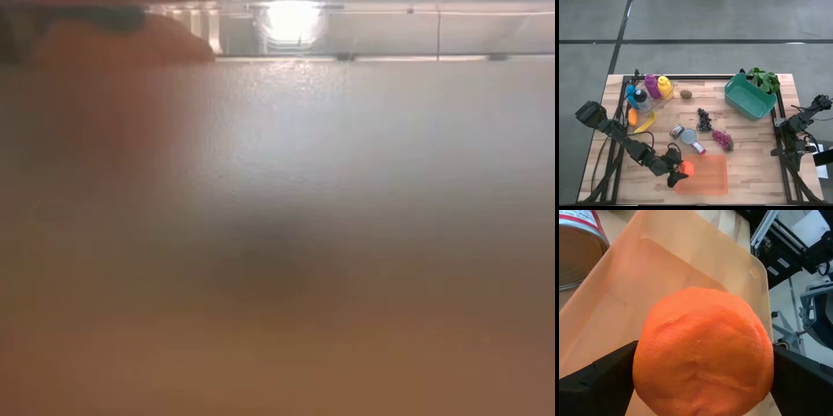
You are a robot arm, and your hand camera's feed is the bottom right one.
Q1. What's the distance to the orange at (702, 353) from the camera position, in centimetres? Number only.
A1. 7.7

